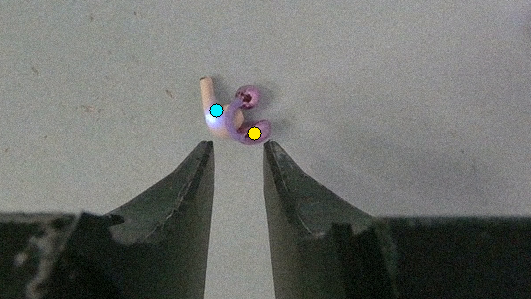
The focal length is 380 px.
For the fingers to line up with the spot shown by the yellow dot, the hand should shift 0.008 meters to the right.
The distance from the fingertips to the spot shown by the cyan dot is 0.043 meters.
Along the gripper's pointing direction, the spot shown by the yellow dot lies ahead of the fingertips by 0.028 meters.
